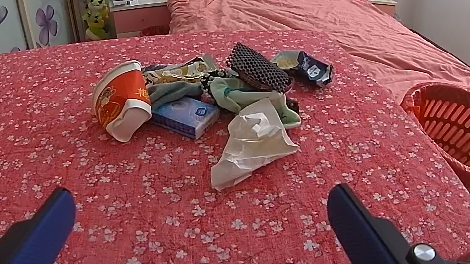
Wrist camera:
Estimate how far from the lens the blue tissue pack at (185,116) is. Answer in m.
approx. 0.361 m
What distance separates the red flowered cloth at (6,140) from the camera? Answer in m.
approx. 0.355 m
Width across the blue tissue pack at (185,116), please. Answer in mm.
approx. 70 mm
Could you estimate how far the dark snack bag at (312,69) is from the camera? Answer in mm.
approx. 446 mm
